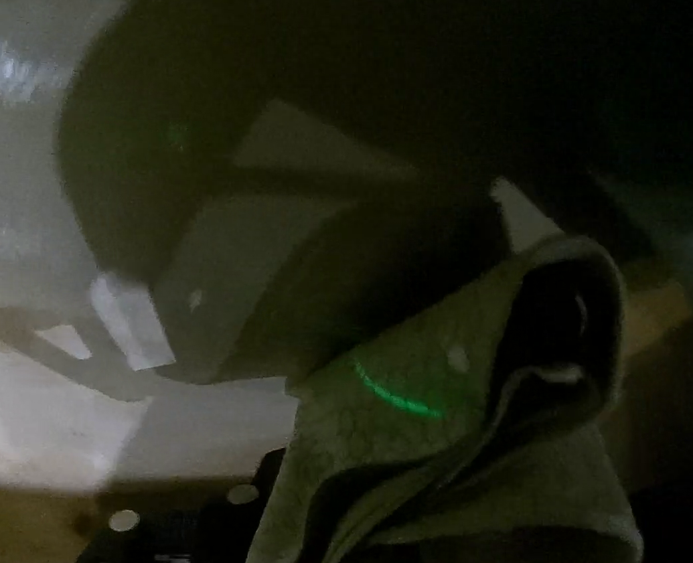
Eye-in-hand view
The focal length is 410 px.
Pixel (349, 105) is how far from the camera (mm)? Roughly is fine.
55 mm
depth from camera for pixel (248, 370)
Give it in mm. Roughly is fine.
104 mm
Can you tell if pixel (378, 304) is more than 40 mm away from the camera? Yes or no?
yes
